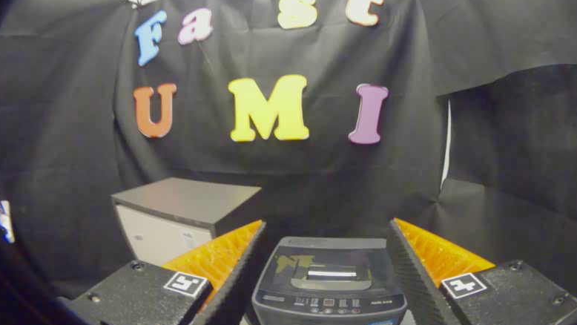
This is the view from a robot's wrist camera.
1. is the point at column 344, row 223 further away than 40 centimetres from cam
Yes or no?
yes
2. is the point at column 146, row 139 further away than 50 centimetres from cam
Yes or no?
yes
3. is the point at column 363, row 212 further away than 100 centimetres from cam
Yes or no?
no
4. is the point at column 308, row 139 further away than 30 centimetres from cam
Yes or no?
yes
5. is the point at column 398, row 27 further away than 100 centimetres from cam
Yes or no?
no
